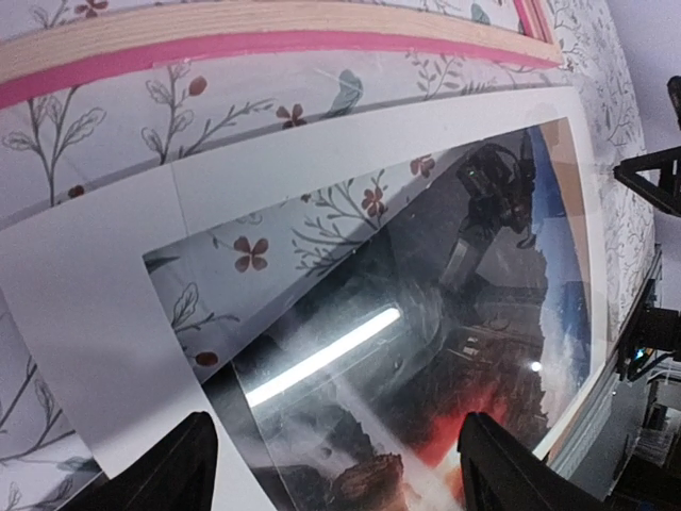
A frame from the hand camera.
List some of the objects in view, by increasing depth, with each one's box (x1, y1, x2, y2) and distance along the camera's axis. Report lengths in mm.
1. pink wooden frame: [0, 0, 562, 109]; 80 mm
2. white picture frame mat: [0, 87, 607, 511]; 98 mm
3. glossy photo print: [168, 119, 604, 511]; 162 mm

